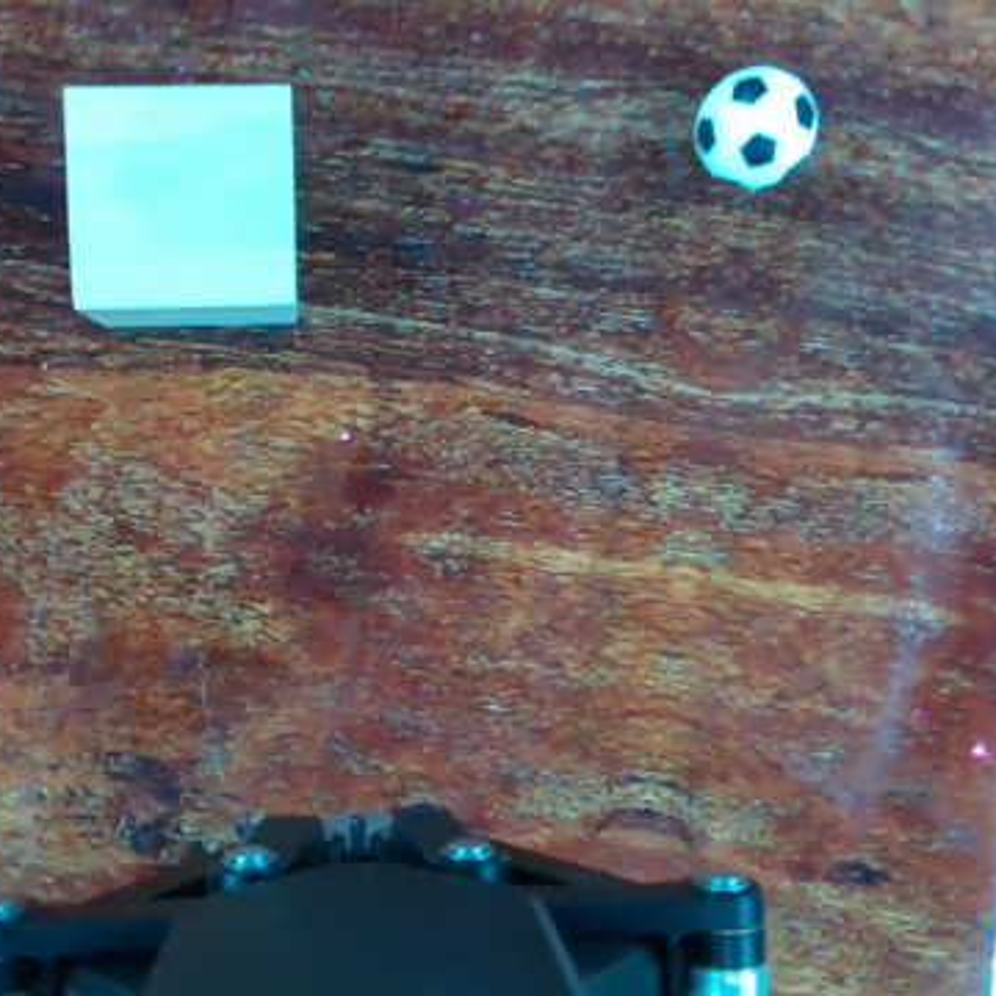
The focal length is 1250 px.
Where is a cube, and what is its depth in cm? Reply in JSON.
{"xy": [181, 150], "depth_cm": 33.9}
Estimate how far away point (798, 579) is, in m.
0.418
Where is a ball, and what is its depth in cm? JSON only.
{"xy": [759, 109], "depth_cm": 37.2}
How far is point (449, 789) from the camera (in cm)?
41.7
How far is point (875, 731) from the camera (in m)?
0.423
